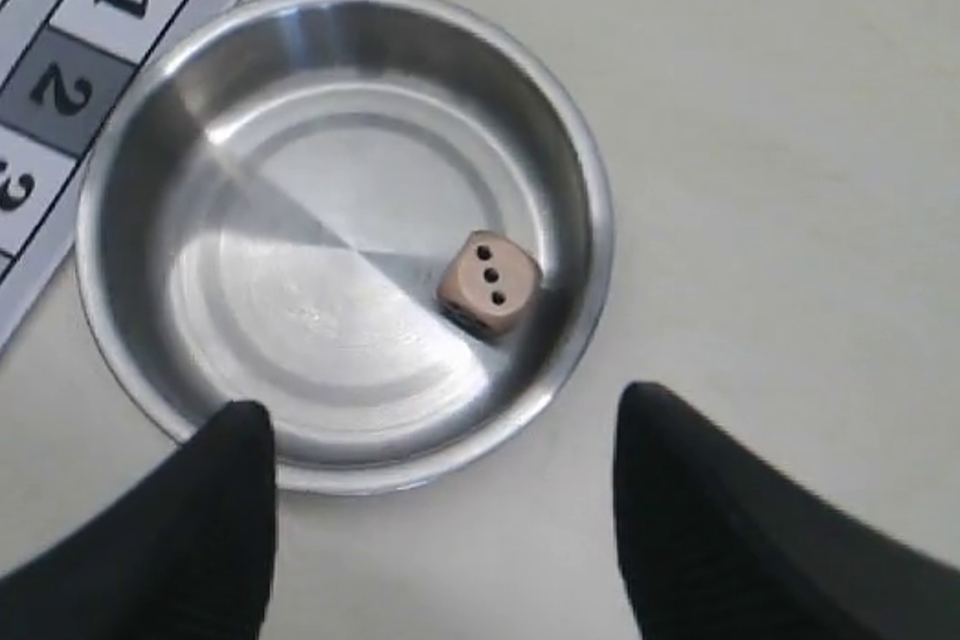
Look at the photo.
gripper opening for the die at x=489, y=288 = 30 mm
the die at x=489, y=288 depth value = 311 mm
